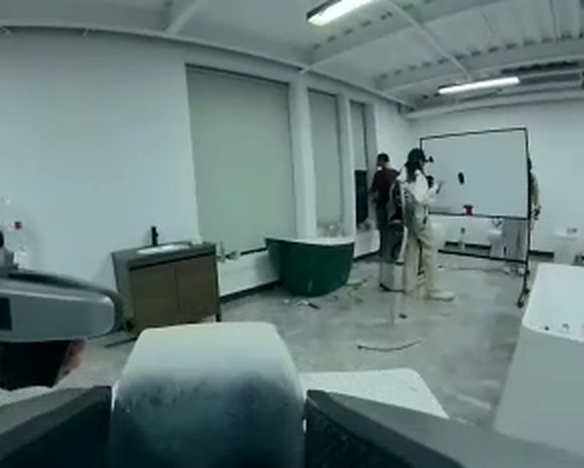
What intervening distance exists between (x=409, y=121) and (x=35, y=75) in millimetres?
6217

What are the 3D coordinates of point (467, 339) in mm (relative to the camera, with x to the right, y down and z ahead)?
(1511, 858, 2433)

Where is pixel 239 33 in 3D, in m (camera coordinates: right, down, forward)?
(-0.488, -2.233, 2.978)

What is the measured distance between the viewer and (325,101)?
4526mm

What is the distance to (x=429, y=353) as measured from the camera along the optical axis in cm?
225.7

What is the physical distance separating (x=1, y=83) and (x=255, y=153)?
9.161 ft

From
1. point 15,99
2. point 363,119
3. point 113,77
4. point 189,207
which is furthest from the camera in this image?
point 363,119

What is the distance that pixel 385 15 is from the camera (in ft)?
9.696

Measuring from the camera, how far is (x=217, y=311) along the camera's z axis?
279.4 centimetres

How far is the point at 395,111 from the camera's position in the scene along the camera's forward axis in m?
5.720

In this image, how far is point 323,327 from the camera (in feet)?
9.051

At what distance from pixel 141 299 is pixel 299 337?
4.532ft

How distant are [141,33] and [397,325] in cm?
357.4

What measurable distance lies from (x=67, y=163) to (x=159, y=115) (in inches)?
39.91

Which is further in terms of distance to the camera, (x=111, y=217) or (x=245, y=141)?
(x=245, y=141)

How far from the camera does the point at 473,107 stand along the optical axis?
503.5 centimetres

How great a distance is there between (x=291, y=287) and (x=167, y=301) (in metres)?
1.662

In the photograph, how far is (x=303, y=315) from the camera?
9.983 feet

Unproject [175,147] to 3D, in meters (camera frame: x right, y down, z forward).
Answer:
(-1.140, -0.889, 2.798)

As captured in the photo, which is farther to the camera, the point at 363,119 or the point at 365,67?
the point at 363,119

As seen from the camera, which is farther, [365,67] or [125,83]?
[365,67]

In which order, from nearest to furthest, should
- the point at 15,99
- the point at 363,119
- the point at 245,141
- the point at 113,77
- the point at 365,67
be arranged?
the point at 15,99 → the point at 113,77 → the point at 245,141 → the point at 365,67 → the point at 363,119

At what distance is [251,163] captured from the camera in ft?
11.898
